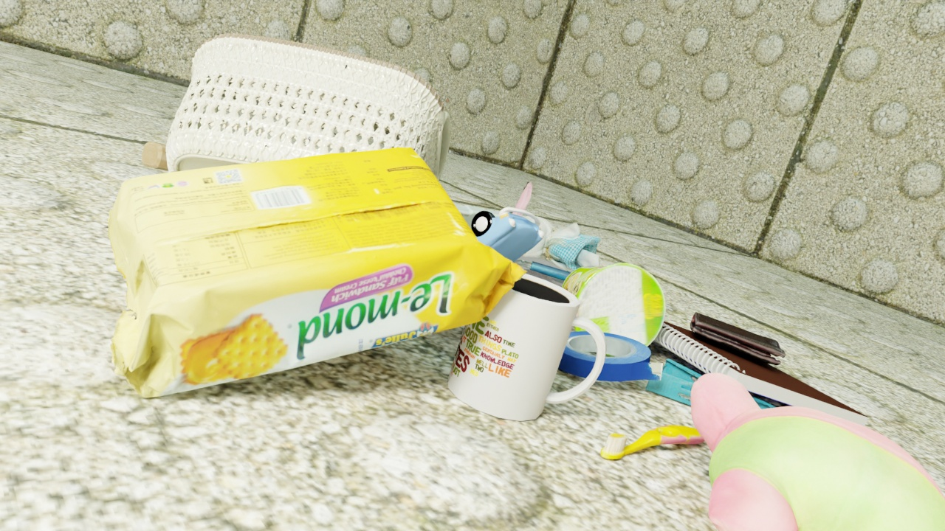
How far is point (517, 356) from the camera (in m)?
0.463
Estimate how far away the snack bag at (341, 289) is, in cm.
44.4
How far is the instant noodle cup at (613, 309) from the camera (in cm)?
74.7
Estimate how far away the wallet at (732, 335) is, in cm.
78.2
